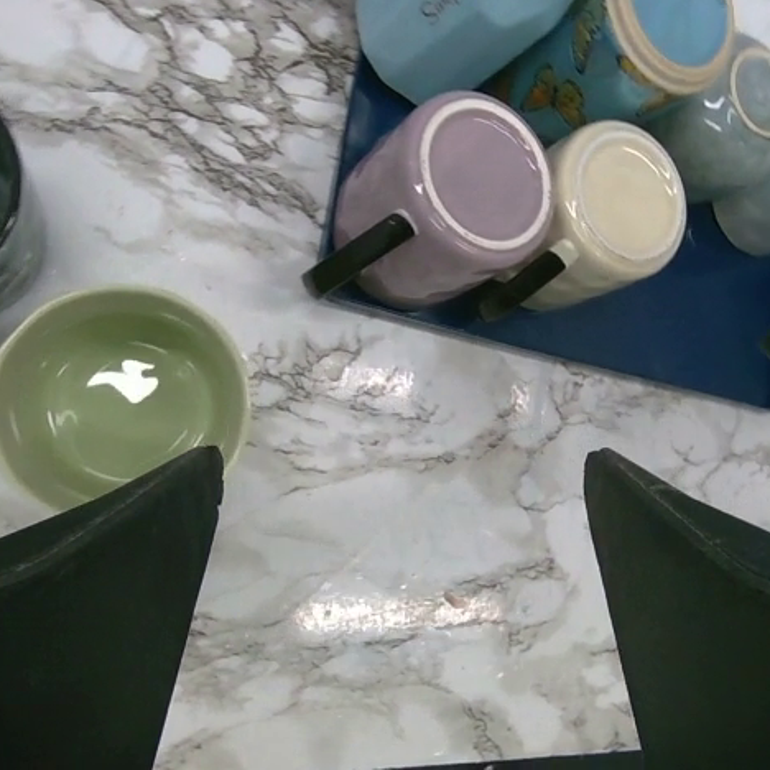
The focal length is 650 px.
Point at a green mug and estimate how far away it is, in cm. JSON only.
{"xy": [119, 379], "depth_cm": 30.5}
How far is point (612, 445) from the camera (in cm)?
42.1
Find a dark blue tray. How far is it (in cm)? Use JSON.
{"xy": [685, 326], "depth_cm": 45.0}
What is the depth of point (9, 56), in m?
0.296
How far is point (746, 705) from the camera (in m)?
0.075
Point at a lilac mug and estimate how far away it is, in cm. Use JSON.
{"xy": [445, 209], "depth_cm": 27.7}
